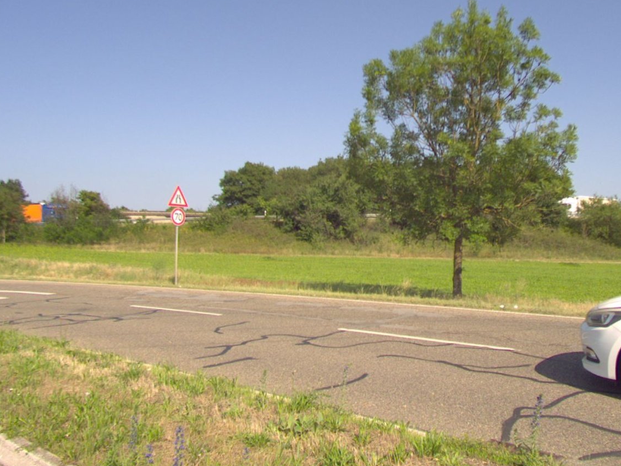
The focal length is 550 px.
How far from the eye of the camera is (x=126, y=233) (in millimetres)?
69717

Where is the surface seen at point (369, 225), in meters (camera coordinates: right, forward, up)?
(7.27, 66.63, 0.90)

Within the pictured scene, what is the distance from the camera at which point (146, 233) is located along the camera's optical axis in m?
69.5

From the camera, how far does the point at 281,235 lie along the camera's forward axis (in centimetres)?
6129

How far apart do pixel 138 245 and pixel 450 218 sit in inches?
2135

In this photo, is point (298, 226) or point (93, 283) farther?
point (298, 226)

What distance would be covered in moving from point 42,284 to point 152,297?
8.63 m

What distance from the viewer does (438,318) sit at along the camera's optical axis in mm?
9783

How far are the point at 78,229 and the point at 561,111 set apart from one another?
65.9m

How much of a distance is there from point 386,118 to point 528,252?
4455 centimetres

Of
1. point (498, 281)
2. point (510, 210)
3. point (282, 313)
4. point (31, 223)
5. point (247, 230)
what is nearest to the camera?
point (282, 313)

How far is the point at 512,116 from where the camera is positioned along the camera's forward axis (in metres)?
13.7

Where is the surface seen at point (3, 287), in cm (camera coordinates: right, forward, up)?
(-1077, 2037, -187)

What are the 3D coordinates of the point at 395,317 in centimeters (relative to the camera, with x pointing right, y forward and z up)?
(156, 998, -151)

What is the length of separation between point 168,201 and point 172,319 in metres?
9.09

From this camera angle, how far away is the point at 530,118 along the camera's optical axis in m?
13.2

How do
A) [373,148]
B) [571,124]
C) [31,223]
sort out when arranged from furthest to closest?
[31,223], [373,148], [571,124]

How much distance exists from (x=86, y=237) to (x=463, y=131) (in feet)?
182

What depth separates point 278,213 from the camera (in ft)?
204

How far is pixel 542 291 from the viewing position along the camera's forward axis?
821 inches

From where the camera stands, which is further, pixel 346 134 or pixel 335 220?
pixel 335 220

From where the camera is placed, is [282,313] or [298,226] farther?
[298,226]

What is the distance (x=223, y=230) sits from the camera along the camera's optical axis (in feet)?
211
